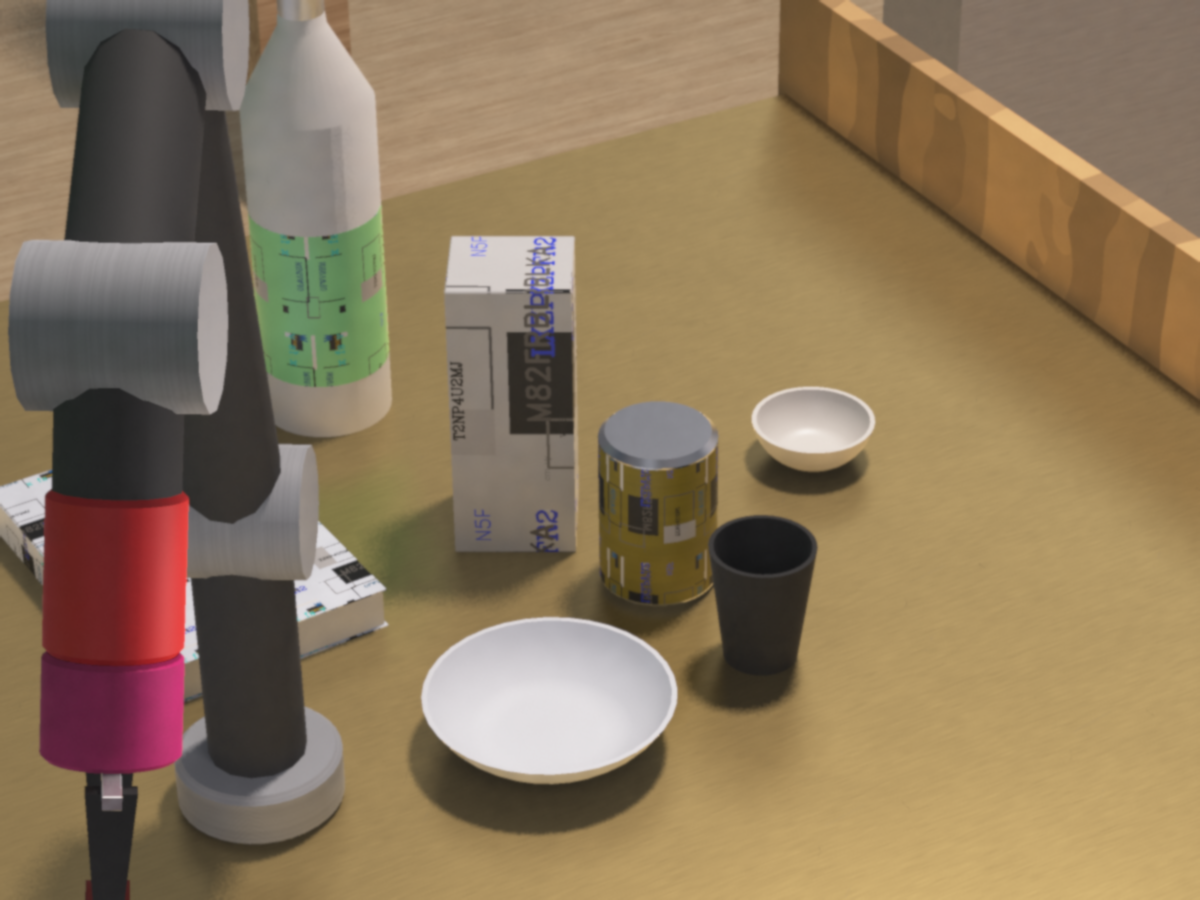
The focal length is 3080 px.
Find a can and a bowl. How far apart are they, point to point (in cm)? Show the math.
Can: pixel (657, 502), depth ≈ 186.9 cm
Bowl: pixel (813, 427), depth ≈ 207.6 cm
Offset in the image plane ≈ 11.9 cm
Depth offset = 207.6 - 186.9 = 20.7 cm
Straight-line distance = √(offset in the image plane² + depth offset²) = √(11.9² + 20.7²) = 23.9 cm
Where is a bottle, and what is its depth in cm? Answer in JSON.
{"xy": [316, 228], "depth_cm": 199.6}
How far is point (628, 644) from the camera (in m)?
1.835
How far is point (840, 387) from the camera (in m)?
2.131
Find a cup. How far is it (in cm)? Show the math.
Pixel: (761, 590)
Opposite edges: (739, 670), (768, 515)
Size in the image = √((768 - 739)² + (670 - 515)²) = 158 px
Physical size ≈ 9.5 cm
Distance = focal length × physical size / size in the image = 3080 × 9.5 / 158 = 185.2 cm
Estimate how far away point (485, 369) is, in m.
1.893
